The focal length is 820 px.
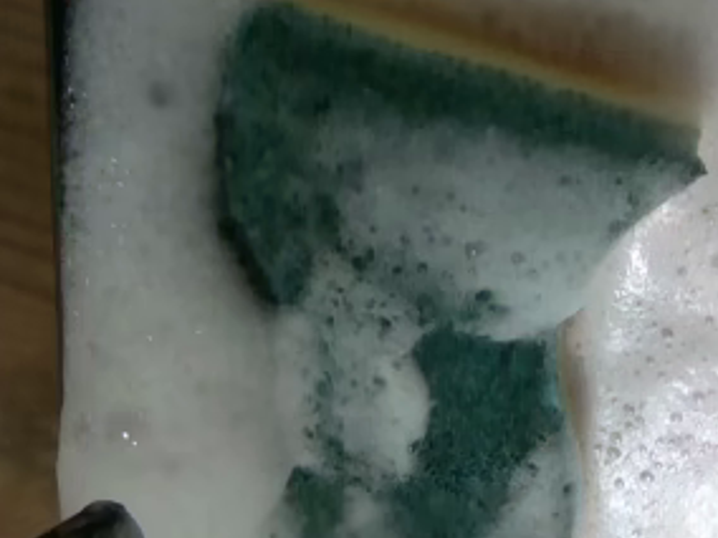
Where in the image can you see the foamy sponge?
(403, 412)

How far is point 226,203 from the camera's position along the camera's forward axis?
160 mm

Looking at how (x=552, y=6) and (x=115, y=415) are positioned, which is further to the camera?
(x=115, y=415)

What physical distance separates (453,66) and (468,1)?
0.01 metres

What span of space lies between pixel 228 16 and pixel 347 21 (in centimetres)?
2.1

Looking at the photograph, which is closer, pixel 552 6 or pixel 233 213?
pixel 552 6

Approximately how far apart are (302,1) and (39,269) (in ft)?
0.27

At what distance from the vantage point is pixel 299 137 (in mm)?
147

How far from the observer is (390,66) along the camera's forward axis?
138 mm

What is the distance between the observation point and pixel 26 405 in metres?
0.20

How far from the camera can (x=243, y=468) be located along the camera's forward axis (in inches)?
7.25

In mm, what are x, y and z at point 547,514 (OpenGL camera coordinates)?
(39, -51, -167)

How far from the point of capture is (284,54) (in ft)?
0.47

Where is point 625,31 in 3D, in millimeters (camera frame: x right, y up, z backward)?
(43, 39, -129)

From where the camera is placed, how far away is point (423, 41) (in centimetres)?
13.7

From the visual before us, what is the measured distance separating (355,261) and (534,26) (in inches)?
2.08

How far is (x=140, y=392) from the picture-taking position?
0.18 metres

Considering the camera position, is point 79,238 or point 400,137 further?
point 79,238
